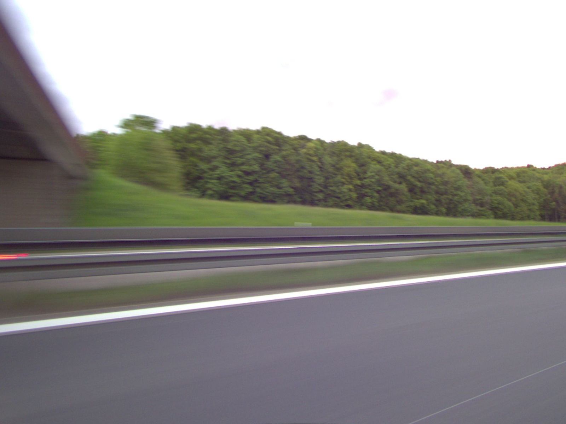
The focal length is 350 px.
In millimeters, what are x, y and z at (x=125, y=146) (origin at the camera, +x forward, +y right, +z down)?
(37260, -16259, -6506)

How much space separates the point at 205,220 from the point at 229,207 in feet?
12.8

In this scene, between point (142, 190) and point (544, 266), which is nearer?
point (544, 266)

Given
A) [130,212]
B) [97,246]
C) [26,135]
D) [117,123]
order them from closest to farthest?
[97,246] < [26,135] < [130,212] < [117,123]

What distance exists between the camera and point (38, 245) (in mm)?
7406

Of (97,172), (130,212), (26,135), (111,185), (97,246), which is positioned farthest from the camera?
(97,172)

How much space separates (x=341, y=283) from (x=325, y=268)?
98.5 inches

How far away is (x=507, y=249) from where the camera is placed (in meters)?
12.4

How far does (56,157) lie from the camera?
60.1ft

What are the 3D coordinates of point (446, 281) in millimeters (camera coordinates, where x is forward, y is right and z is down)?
(7527, 3633, 1495)

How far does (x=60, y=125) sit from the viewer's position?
55.6 ft

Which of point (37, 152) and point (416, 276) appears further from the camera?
point (37, 152)

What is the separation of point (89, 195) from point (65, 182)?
636 centimetres

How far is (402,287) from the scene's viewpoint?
6939 millimetres

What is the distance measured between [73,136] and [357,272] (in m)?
17.3

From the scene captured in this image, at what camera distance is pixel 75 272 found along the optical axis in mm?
5362

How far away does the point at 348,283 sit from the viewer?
7141 millimetres

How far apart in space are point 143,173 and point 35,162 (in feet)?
64.3

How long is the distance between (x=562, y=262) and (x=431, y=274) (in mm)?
5949

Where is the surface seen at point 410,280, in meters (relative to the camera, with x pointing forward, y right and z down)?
(7.58, 2.85, 1.47)

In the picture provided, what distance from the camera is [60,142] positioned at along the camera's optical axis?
60.6ft

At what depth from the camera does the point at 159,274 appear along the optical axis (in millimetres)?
7381

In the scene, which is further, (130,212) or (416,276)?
(130,212)
